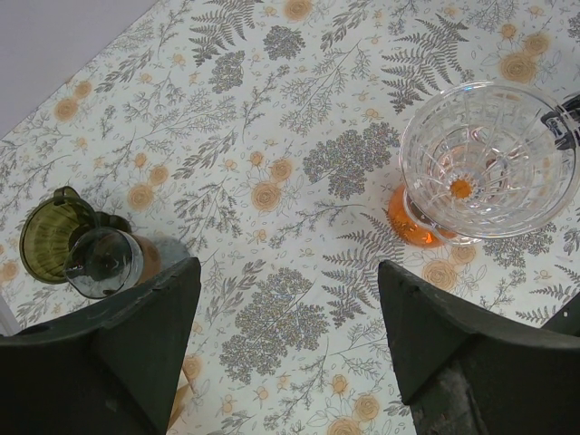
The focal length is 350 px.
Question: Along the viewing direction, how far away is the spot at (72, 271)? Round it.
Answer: 14 in

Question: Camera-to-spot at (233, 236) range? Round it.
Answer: 18 in

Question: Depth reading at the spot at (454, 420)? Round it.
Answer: 3 in

